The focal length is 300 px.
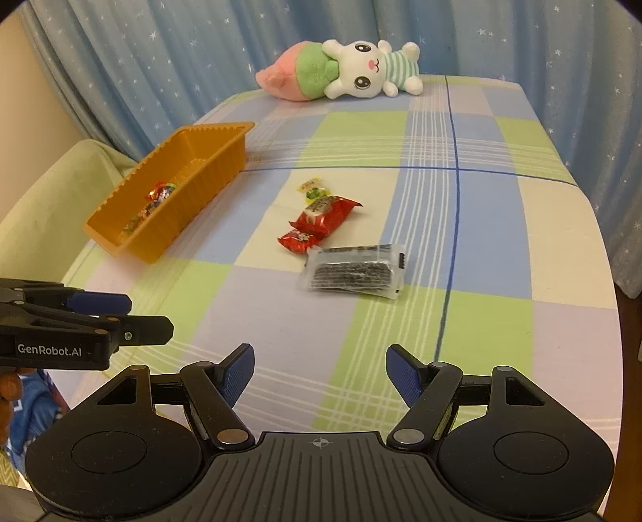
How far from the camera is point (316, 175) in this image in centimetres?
37.9

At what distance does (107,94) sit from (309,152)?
1250 mm

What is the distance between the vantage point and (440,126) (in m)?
0.384

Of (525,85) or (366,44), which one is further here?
(525,85)

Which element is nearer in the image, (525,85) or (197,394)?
(197,394)

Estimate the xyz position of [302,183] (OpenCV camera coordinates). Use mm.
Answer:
(-23, -122, 376)

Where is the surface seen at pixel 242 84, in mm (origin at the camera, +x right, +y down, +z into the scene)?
(-247, -612, 786)

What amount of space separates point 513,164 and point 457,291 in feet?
0.697

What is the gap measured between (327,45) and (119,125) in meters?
1.153

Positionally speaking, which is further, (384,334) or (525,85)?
(525,85)

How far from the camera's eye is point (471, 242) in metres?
0.256

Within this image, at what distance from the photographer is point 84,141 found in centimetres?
100.0

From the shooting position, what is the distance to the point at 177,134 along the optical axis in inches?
18.84

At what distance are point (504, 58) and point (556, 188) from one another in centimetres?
46.2

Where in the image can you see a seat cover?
[43, 209]

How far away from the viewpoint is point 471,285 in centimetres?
23.1

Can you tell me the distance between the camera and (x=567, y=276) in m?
0.203

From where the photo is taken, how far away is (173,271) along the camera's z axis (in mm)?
341
